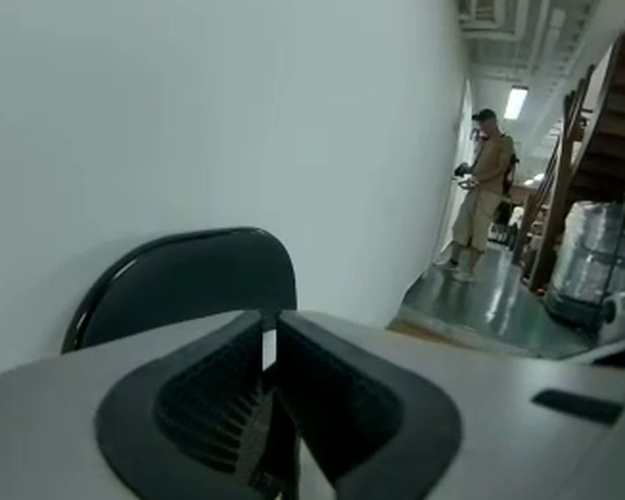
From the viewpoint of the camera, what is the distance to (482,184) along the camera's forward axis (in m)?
2.967

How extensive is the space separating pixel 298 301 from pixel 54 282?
1.788 ft

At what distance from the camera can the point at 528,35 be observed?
1901 millimetres

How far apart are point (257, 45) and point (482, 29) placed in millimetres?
2652

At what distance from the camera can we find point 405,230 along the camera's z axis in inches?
60.85

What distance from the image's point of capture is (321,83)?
0.505m

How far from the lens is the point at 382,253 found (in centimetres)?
126.2

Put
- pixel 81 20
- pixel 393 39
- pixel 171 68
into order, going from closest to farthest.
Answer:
pixel 81 20, pixel 171 68, pixel 393 39

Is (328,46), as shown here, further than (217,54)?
Yes

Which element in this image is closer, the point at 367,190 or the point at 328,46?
the point at 328,46

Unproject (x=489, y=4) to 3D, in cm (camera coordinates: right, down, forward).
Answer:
(153.4, -183.0, 162.1)

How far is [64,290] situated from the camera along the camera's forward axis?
0.248 m

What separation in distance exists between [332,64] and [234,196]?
36.1cm

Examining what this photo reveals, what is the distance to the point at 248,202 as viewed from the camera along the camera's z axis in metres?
0.449

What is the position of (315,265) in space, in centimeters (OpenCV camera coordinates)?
(0.7, 3.9, 73.9)

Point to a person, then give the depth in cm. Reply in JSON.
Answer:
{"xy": [486, 182], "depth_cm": 294.0}

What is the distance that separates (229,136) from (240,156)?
0.038 metres

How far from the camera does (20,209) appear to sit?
0.183m
